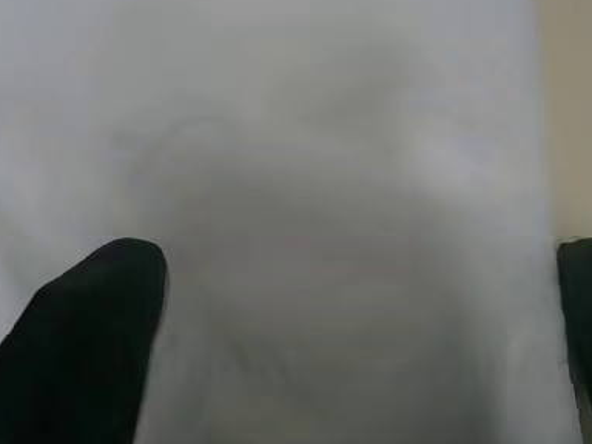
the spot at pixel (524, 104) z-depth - 0.105 m
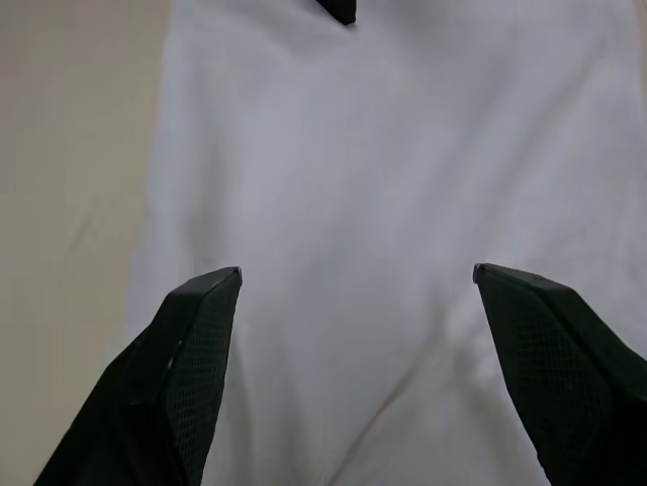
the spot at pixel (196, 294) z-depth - 0.075 m
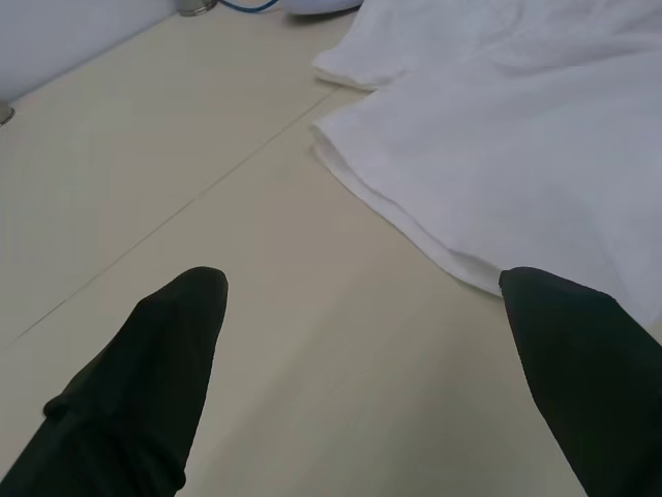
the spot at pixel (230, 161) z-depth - 0.324 m
